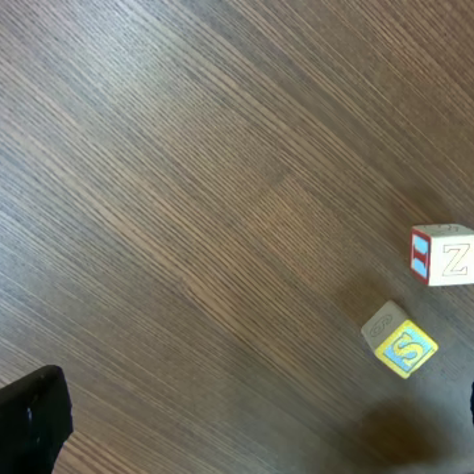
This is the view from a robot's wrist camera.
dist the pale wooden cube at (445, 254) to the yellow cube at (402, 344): 2in.
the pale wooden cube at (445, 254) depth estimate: 10in.
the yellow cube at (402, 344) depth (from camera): 10in.
